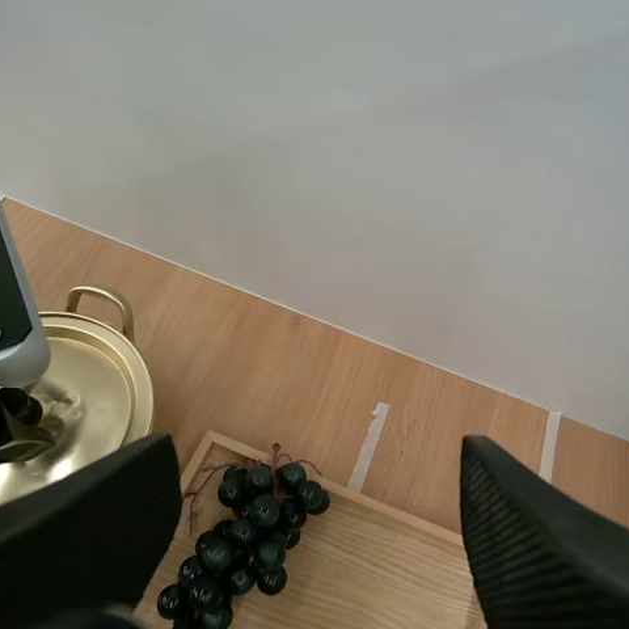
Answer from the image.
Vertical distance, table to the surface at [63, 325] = 8.0 centimeters
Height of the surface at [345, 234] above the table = 13.9 centimeters
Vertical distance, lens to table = 44.8 centimeters
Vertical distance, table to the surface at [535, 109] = 29.0 centimeters
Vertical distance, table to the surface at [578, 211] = 23.8 centimeters
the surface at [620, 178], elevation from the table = 27.0 centimeters
